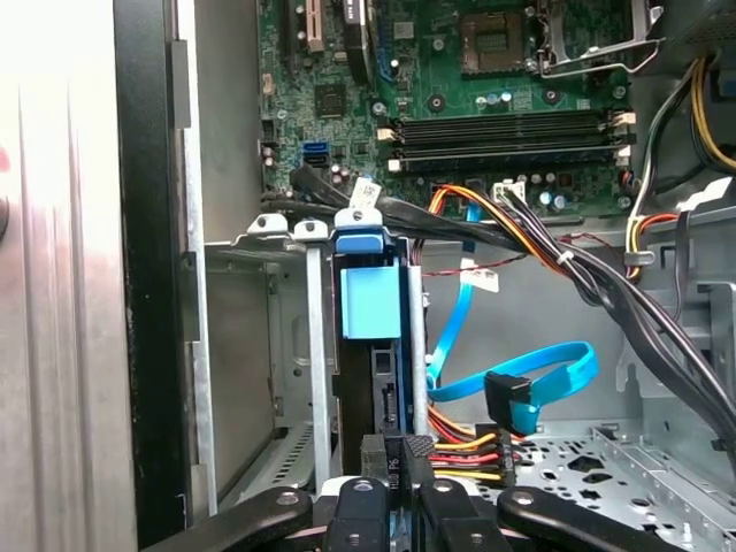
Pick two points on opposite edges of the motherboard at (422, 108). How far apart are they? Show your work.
Actual size ≈ 24.0 cm
Edges: (261, 108), (628, 108)
Size in pixels = 628 − 261 = 367 px
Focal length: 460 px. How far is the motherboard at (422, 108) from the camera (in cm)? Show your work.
Distance from the camera = focal length × actual size / size in pixels = 460 × 24.0 / 367 = 30.1 cm
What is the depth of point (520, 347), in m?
0.320
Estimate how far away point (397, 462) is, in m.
0.150
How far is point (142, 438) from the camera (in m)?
0.157
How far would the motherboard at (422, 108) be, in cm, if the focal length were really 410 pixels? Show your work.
Distance from the camera = focal length × actual size / size in pixels = 410 × 24.0 / 367 = 26.8 cm
